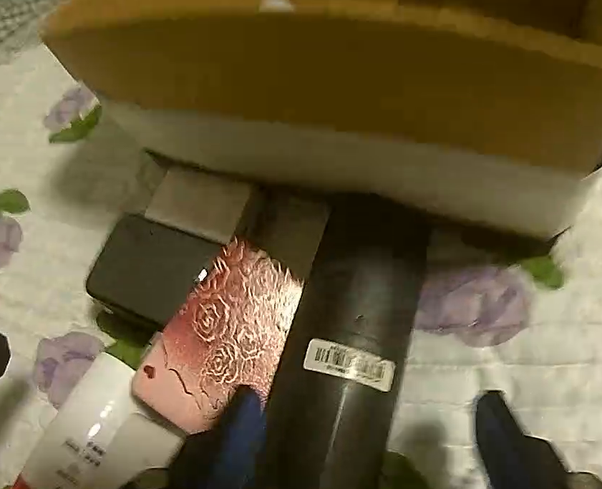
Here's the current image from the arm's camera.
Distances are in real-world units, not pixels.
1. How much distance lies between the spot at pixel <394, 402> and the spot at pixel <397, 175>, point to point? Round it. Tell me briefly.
The distance is about 8 cm.
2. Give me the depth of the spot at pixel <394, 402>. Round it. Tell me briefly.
Looks like 13 cm.
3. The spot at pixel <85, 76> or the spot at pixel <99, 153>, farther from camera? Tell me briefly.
That's the spot at pixel <99, 153>.
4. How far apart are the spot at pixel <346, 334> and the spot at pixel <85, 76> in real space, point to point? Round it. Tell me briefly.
Straight line: 15 cm.
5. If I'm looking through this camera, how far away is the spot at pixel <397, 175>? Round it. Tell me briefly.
Maybe 15 cm.
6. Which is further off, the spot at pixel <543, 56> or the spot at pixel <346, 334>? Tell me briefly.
My answer is the spot at pixel <346, 334>.
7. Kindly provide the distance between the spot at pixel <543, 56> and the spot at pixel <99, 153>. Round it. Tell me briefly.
26 cm or so.
